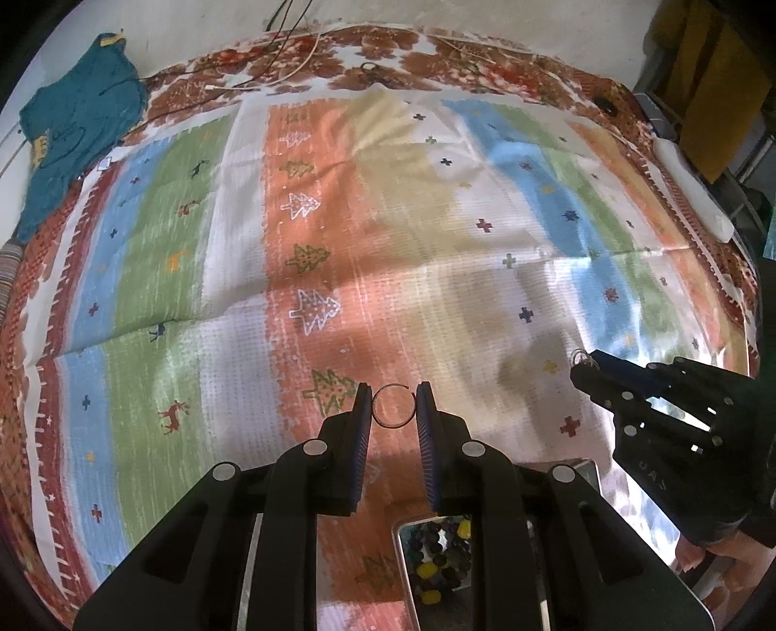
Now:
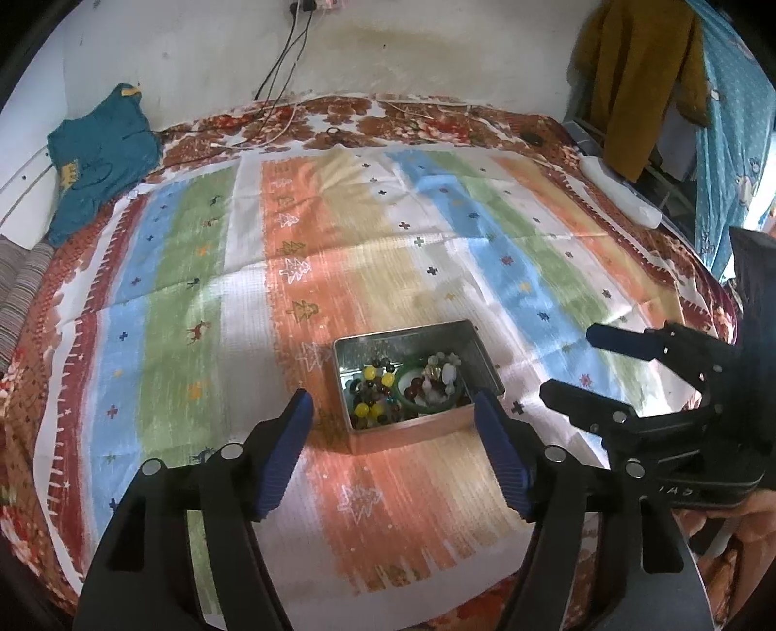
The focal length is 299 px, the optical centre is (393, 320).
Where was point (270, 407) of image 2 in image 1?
hidden
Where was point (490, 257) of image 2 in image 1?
[593, 289]
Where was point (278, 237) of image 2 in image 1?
[287, 238]
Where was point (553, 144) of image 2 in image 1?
[628, 117]
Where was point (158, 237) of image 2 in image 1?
[121, 233]
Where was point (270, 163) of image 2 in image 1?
[280, 109]
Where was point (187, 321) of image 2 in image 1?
[156, 398]
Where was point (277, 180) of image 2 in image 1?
[289, 135]
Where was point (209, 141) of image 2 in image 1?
[205, 83]
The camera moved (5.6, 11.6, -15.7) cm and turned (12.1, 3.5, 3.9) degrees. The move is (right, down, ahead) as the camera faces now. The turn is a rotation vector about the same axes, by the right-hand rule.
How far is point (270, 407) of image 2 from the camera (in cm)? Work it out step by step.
Match in image 1: hidden, so can't triangulate
Depth by eye ≈ 27.0 cm
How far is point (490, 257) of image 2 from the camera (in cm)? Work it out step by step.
Match in image 1: (593, 289)
Lens distortion: too large to triangulate
Depth by eye ≈ 46.7 cm
